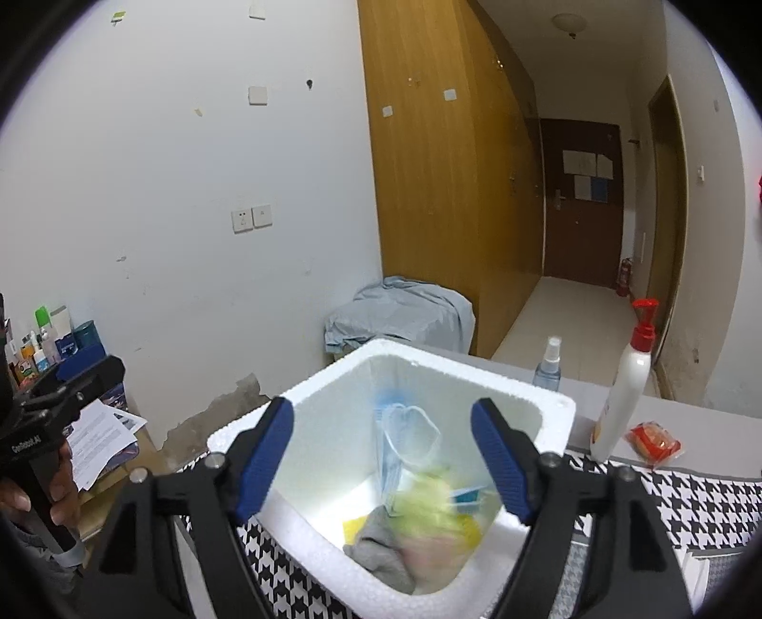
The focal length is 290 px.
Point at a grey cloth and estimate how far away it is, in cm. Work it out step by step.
Location: (411, 310)
Opposite edges: (331, 314), (474, 315)
Span in the image = √((474 − 331)² + (315 − 314)²) = 143 px
Physical span ≈ 69.3 cm
Depth = focal length × physical span ÷ span in the image = 290 × 69.3 ÷ 143 = 140.5 cm
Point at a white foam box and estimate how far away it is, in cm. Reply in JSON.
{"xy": [324, 484], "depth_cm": 23.1}
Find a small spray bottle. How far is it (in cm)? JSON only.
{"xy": [548, 370], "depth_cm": 30.7}
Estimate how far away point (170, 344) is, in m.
0.83
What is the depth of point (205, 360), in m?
0.95
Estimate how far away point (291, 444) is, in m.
0.19
